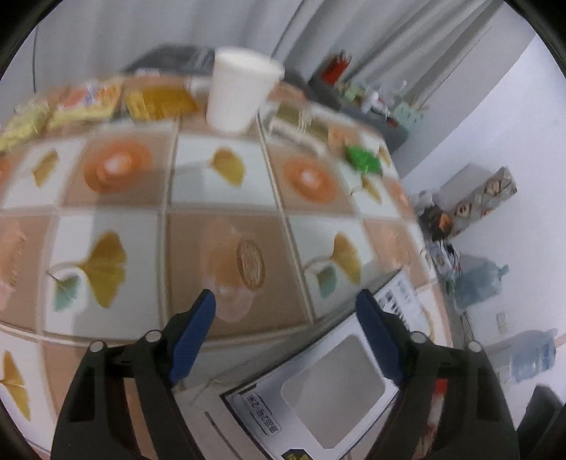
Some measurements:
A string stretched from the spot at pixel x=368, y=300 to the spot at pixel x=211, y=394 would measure 4.0 inches.
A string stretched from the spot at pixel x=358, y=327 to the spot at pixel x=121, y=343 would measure 5.8 inches.
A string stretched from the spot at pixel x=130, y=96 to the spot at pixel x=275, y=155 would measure 7.5 inches.
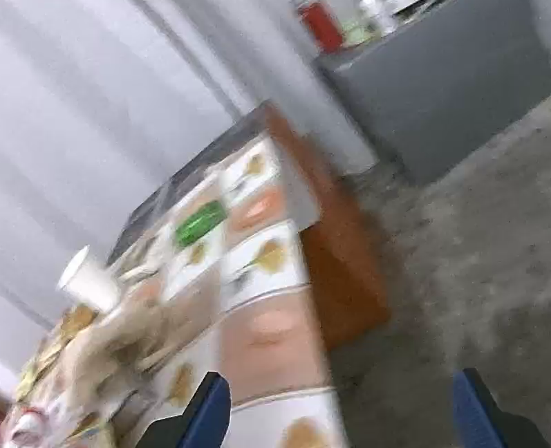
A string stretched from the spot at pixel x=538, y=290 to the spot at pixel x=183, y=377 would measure 24.8 inches.
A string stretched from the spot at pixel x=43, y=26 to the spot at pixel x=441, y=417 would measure 56.4 inches.
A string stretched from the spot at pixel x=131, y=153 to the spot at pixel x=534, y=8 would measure 50.5 inches.
